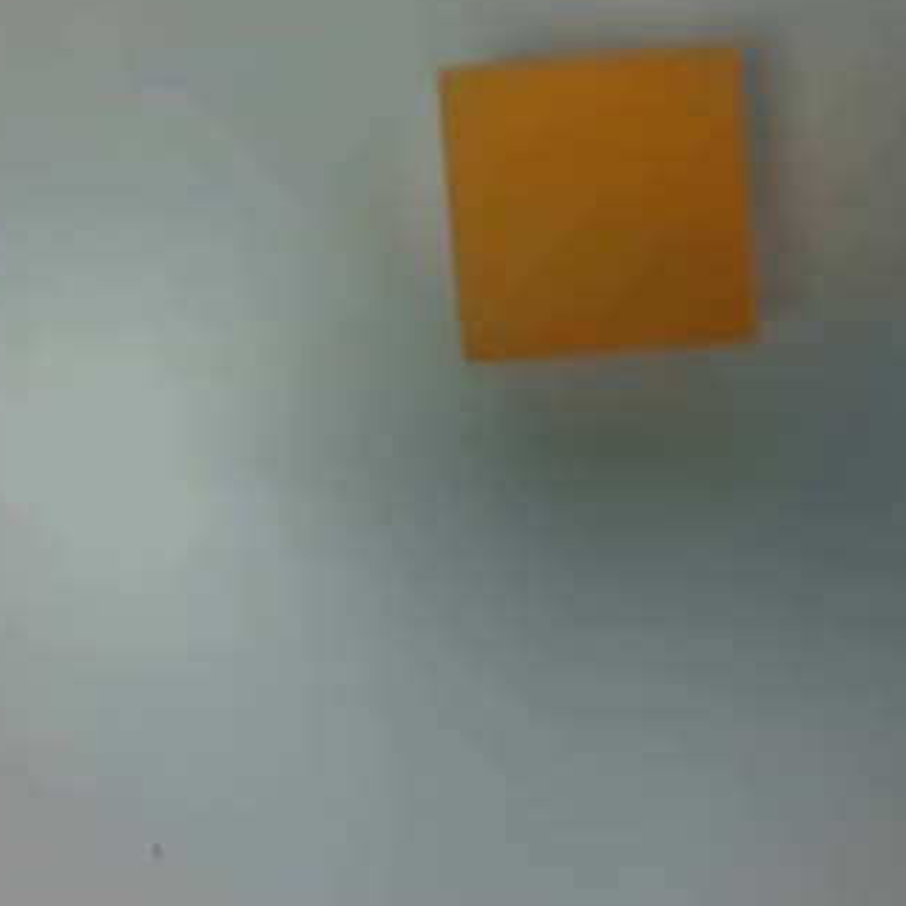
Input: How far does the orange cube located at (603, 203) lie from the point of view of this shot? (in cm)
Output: About 23.7 centimetres.
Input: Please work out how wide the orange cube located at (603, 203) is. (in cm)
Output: About 4.2 centimetres.
